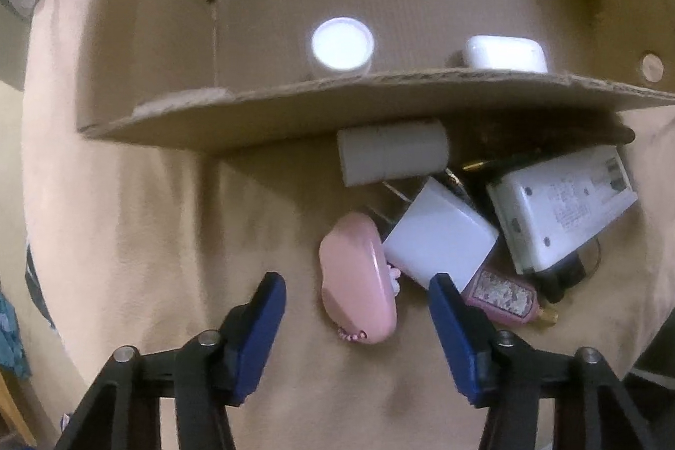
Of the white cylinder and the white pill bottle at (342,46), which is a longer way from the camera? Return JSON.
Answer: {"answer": "white cylinder"}
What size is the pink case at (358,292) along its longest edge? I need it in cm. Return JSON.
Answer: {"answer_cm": 5.3}
